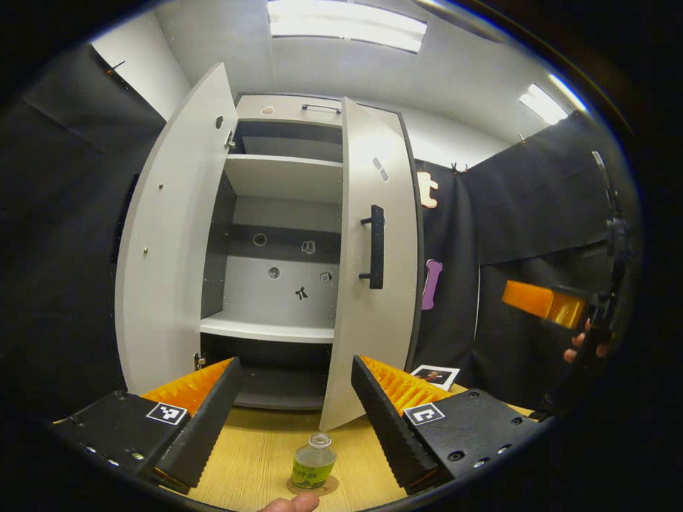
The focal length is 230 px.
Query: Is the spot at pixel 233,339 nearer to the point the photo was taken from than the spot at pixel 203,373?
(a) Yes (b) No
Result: b
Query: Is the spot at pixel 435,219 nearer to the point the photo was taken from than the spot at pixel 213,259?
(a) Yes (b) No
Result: b
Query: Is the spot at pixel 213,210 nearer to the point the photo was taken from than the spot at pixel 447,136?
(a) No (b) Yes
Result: b
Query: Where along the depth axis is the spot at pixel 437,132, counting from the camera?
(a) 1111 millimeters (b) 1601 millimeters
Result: b
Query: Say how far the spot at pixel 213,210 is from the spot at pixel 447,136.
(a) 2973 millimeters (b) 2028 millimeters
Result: b
